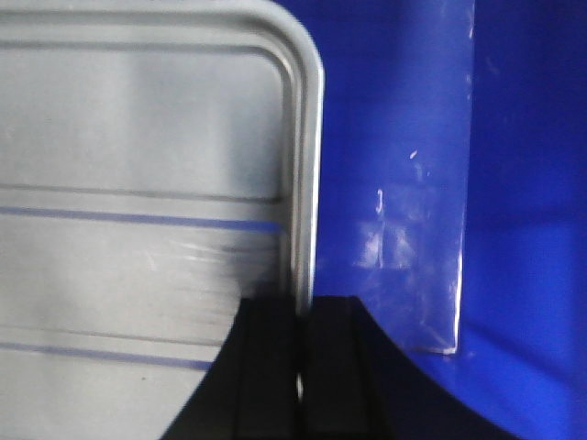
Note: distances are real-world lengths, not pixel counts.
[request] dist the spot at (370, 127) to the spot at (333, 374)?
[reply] 231 millimeters.
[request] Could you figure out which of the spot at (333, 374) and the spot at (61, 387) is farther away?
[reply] The spot at (61, 387).
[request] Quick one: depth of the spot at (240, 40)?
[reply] 118 millimeters.
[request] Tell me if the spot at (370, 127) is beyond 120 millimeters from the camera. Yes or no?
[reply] Yes.
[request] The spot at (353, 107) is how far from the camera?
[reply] 297 millimeters.
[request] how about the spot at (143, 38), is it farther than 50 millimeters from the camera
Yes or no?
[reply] Yes.
